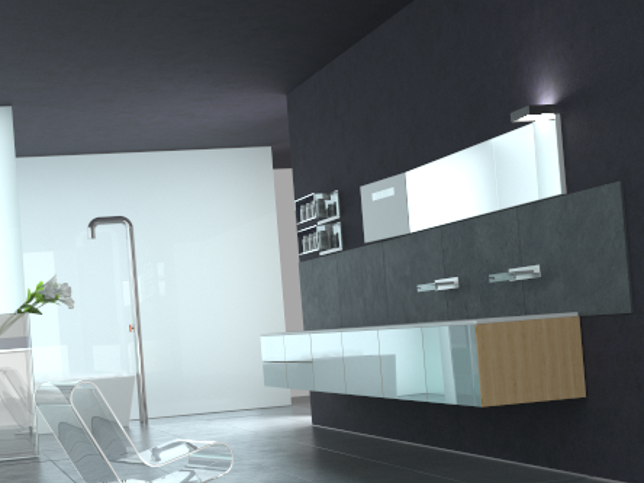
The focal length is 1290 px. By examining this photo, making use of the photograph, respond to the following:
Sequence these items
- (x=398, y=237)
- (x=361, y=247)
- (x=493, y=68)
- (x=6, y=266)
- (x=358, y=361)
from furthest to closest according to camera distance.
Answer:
(x=6, y=266) > (x=361, y=247) > (x=398, y=237) > (x=358, y=361) > (x=493, y=68)

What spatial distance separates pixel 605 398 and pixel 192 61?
5954 millimetres

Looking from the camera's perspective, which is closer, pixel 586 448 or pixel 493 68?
pixel 586 448

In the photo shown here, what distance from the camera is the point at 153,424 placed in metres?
16.7

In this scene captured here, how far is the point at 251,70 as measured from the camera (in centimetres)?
1326

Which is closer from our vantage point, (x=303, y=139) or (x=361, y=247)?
(x=361, y=247)

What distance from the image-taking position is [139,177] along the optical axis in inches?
714

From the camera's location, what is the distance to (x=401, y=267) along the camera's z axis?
37.9ft

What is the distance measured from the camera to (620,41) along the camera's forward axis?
7911mm

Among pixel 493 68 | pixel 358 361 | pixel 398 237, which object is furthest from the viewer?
pixel 398 237

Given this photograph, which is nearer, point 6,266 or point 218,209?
point 6,266

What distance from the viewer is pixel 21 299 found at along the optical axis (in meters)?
13.8

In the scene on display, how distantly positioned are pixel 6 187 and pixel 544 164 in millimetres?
7013

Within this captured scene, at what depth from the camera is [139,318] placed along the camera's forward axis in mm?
17217

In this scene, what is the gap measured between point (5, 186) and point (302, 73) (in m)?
3.44

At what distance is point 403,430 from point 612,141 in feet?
14.8

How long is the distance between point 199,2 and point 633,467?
4998mm

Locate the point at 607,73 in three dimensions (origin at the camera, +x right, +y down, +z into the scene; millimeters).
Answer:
(1736, -1025, 8072)

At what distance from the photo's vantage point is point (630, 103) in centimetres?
784

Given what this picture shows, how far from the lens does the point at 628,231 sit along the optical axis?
791cm

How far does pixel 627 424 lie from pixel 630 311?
717mm

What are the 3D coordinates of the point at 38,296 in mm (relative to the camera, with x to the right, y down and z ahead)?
(-2888, 559, 12928)

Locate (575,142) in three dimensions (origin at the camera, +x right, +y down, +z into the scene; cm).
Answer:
(163, -63, 849)
